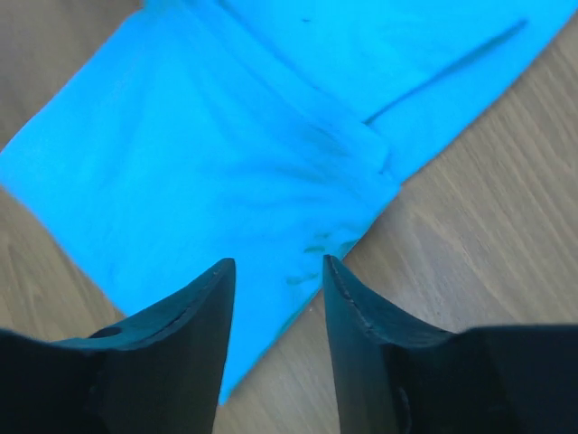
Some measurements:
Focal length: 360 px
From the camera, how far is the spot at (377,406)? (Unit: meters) about 0.062 m
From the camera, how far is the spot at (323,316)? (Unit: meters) about 0.245 m
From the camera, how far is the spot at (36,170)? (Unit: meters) about 0.269 m
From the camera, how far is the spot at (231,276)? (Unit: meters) about 0.134 m
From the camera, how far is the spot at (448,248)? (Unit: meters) about 0.232 m
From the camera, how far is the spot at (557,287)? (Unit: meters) about 0.222 m
